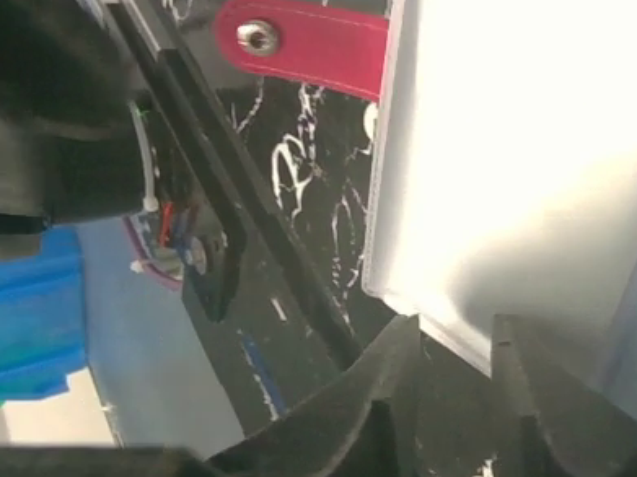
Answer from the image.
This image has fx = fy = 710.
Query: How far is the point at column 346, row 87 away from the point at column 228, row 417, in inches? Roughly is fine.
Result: Approximately 11 inches.
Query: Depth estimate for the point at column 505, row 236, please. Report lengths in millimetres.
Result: Depth: 138 millimetres.
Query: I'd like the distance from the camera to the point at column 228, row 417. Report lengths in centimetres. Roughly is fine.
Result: Looks like 41 centimetres.
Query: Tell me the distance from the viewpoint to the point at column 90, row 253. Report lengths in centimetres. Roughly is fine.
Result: Close to 71 centimetres.
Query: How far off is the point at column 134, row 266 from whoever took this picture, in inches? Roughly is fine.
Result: Roughly 19 inches.
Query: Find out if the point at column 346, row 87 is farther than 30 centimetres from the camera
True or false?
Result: False.
